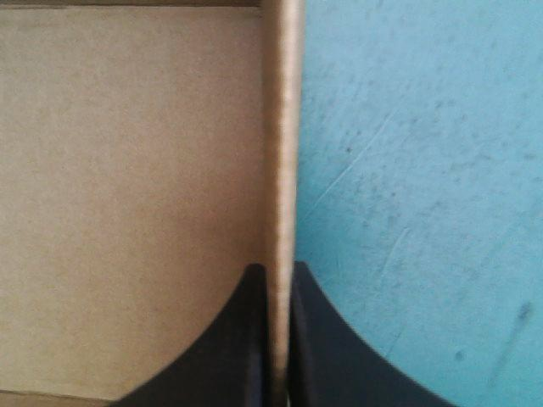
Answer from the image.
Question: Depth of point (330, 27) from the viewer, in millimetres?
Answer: Approx. 202 millimetres

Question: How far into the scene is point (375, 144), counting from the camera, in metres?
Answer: Approx. 0.205 metres

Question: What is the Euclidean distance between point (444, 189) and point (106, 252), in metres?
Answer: Approx. 0.161 metres

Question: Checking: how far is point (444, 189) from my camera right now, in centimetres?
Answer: Approx. 20.6 centimetres

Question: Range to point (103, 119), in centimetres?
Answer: Approx. 17.7 centimetres

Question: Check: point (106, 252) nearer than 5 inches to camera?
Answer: No

